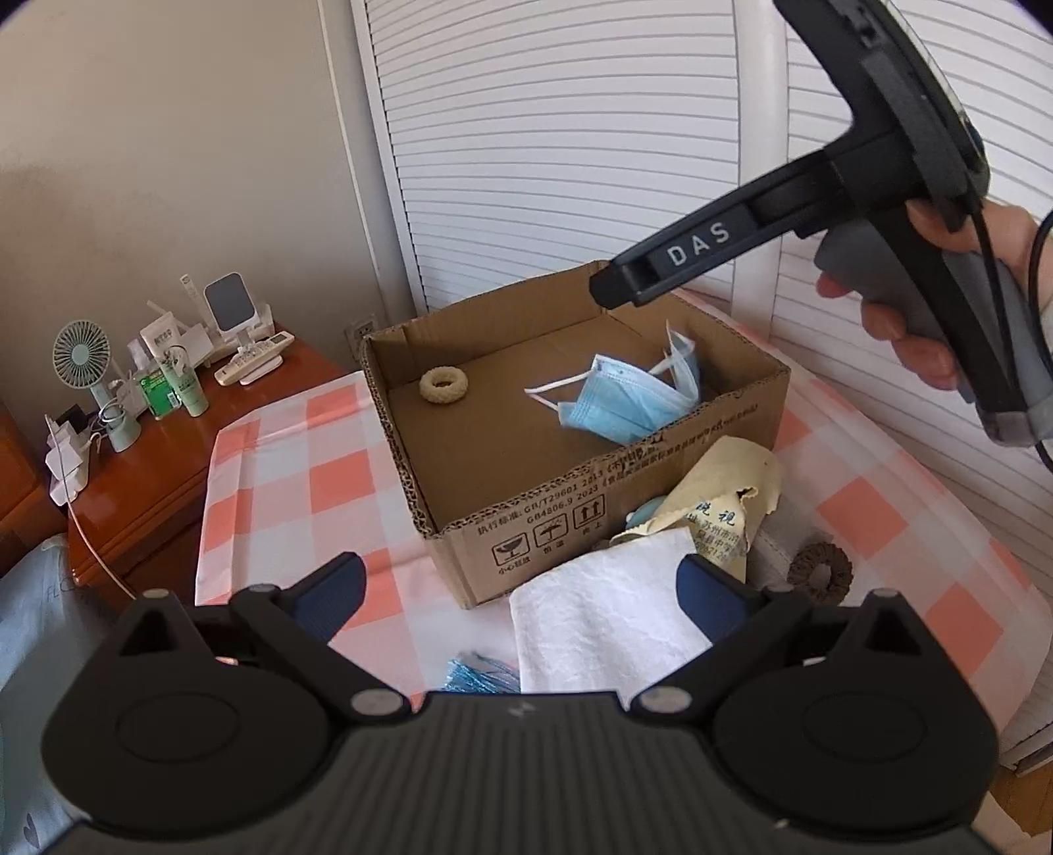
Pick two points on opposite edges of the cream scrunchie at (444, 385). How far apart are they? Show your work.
Physical size ≈ 4.4 cm
Edge pixels: (418, 385), (468, 385)
Apparent size = 468 - 418 = 50 px
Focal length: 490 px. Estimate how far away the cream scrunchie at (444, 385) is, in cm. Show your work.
Distance = focal length × physical size / apparent size = 490 × 4.4 / 50 = 43.1 cm
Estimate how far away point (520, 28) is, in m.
0.490
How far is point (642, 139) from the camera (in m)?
0.497
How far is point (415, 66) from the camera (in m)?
0.658
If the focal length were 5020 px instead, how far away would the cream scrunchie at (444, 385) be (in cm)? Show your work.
Distance = focal length × physical size / apparent size = 5020 × 4.4 / 50 = 441.8 cm
